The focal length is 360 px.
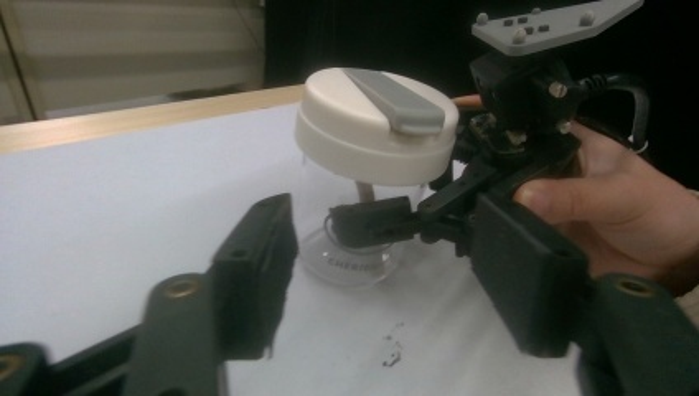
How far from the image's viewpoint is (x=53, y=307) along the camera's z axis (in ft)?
0.586

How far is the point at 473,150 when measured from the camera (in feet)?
0.667

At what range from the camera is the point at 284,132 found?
1.268ft

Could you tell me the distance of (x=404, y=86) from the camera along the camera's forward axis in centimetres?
18.8

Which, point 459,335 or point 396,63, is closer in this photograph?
point 459,335

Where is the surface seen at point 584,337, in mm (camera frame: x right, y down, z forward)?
(45, 27, 68)

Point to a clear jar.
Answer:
(348,266)

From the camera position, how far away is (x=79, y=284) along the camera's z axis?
0.191 m

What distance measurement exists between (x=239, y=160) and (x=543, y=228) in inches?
11.20

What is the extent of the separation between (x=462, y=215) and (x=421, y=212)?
2.0 cm

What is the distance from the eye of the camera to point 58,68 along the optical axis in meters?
1.175

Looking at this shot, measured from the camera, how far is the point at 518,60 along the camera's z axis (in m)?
0.159

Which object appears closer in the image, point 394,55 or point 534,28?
point 534,28

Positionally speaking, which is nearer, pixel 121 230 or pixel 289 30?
pixel 121 230

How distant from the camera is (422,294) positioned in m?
0.232

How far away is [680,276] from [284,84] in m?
1.651

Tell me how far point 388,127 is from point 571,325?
101 mm

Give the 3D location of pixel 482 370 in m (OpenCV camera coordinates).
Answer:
(0.072, 0.094, 0.194)
